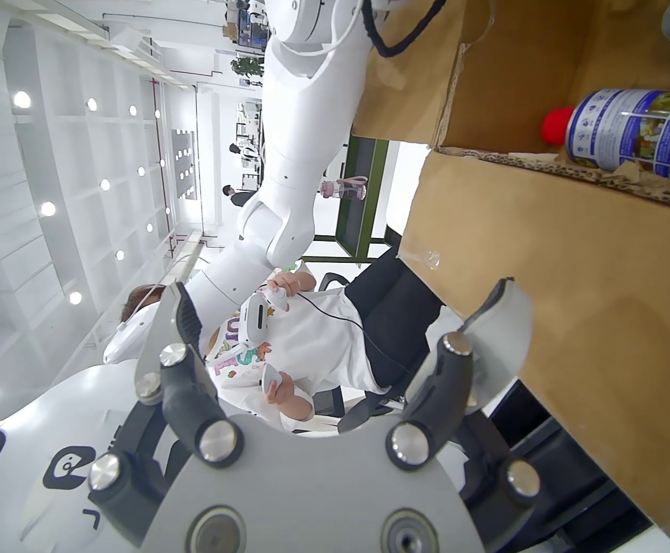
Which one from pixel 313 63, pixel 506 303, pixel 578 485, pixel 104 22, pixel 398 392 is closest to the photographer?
pixel 506 303

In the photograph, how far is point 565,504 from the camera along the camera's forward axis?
0.493m

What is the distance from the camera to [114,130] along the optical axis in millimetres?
4619

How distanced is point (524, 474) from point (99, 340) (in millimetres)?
6501

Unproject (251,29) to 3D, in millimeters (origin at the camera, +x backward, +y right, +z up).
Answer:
(-4015, -1471, 4348)

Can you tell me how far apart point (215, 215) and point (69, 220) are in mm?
3150

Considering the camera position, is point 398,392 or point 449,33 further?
point 398,392

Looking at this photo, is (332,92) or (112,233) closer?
(332,92)

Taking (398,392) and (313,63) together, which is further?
(398,392)

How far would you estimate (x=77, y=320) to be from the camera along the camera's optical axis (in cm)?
406.5

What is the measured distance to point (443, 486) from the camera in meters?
0.055

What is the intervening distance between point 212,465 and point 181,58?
8.083 m

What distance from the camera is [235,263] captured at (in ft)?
1.336

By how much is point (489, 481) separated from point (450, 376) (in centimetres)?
3.1

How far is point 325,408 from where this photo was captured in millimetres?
998

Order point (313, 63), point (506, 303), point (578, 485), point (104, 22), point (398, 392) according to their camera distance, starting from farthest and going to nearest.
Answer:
point (104, 22) > point (398, 392) > point (578, 485) > point (313, 63) > point (506, 303)

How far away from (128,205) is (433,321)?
22.218ft

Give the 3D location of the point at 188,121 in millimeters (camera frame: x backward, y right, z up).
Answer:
(-6004, -3744, 3923)

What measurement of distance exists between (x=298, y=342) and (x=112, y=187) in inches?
245.82

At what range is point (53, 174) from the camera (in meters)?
3.484

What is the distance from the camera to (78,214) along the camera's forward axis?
13.056 feet

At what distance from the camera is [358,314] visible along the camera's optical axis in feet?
2.726

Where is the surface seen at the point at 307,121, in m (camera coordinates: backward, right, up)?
(-0.247, -0.029, 0.157)
